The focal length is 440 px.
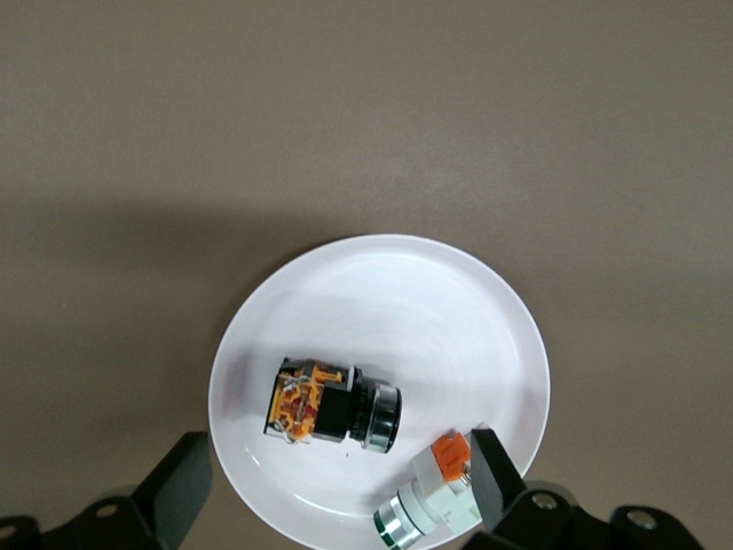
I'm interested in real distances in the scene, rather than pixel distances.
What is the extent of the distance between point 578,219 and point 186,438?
0.734 feet

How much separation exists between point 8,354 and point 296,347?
149 millimetres

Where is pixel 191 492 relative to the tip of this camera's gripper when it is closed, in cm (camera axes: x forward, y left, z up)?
(-3.0, 4.3, -0.6)

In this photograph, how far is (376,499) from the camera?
0.854 feet

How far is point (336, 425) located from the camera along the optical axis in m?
0.220

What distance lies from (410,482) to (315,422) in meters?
0.074

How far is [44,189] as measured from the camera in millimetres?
219

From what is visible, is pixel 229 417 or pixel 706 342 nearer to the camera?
pixel 229 417

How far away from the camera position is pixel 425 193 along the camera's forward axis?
239 mm

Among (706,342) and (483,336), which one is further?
(706,342)

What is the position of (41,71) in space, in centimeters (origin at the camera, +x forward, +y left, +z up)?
(21.1, 15.7, 9.8)

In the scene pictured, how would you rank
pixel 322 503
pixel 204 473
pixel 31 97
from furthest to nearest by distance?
pixel 322 503, pixel 31 97, pixel 204 473

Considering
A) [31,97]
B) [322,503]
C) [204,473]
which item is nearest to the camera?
[204,473]

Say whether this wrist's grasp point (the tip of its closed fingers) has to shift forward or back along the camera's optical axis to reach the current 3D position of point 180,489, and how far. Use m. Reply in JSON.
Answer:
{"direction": "back", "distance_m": 0.039}

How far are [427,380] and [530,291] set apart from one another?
0.078m

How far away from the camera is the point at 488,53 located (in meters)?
0.230

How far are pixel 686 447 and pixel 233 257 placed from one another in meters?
0.302

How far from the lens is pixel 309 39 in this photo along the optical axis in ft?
0.723

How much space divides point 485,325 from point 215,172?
165 mm

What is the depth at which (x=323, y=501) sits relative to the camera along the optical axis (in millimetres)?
257

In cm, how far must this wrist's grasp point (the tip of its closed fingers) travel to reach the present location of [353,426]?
6.1

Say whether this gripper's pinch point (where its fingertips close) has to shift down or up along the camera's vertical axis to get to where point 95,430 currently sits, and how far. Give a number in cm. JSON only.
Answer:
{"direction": "down", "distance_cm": 2.4}

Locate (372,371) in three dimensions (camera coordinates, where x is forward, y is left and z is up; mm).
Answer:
(249, -2, -53)

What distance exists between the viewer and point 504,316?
24.4 centimetres

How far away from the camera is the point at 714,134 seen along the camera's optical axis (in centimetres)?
24.9

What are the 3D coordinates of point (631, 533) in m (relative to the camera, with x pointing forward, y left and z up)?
(0.091, -0.054, -0.053)
